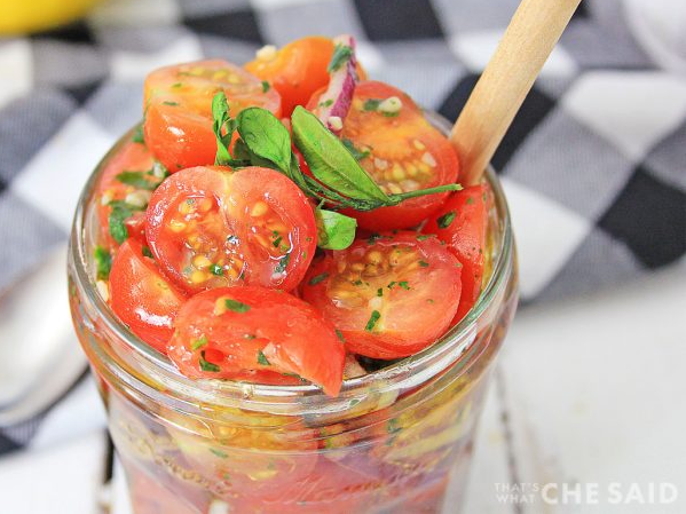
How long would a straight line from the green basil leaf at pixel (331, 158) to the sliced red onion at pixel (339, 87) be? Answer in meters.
0.023 metres
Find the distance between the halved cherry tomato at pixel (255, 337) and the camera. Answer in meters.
0.223 metres
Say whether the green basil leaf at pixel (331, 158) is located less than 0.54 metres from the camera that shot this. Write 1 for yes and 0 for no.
1
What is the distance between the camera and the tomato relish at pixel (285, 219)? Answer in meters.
0.230 metres
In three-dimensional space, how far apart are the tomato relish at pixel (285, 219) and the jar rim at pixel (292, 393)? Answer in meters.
0.029 metres
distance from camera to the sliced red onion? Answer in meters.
0.254 metres
